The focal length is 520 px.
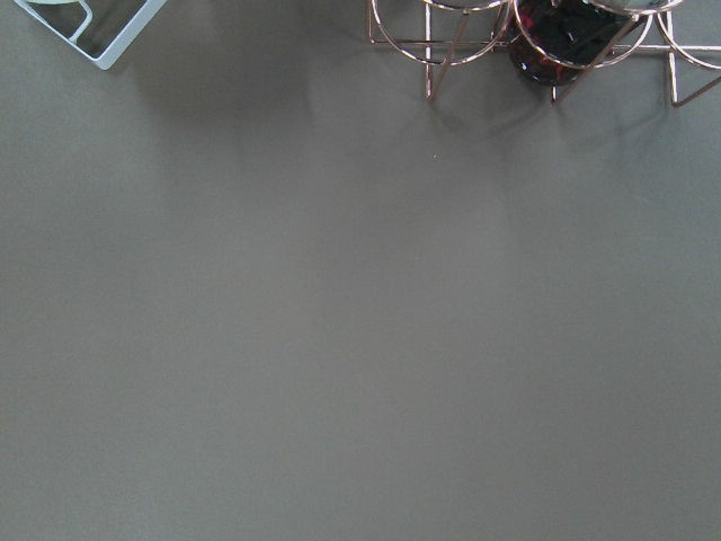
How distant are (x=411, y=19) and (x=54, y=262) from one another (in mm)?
303

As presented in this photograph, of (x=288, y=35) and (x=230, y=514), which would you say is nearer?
(x=230, y=514)

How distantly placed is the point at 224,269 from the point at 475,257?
17.4cm

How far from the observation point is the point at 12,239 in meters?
0.360

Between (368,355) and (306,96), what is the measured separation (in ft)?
0.614

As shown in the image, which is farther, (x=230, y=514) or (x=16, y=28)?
(x=16, y=28)

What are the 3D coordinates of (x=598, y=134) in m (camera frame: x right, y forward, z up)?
(0.169, 0.373, 0.099)

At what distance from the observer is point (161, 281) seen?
0.360 m

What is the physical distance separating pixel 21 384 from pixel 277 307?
180mm

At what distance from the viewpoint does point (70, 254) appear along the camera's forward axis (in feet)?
1.182

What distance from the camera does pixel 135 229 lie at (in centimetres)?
36.2

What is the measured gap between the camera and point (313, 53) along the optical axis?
1.227ft

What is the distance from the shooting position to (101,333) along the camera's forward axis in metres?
0.357

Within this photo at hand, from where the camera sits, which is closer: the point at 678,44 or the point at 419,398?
the point at 419,398

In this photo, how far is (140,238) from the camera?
14.25 inches

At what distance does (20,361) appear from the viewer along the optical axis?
354 mm

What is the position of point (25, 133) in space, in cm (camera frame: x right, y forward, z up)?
(-23.5, 36.6, 9.8)

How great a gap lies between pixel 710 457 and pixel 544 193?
21.3 cm

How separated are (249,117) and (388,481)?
268 millimetres

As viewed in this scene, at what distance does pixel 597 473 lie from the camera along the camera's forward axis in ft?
1.163

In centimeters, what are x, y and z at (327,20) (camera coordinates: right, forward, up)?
(-2.4, 37.6, 18.1)
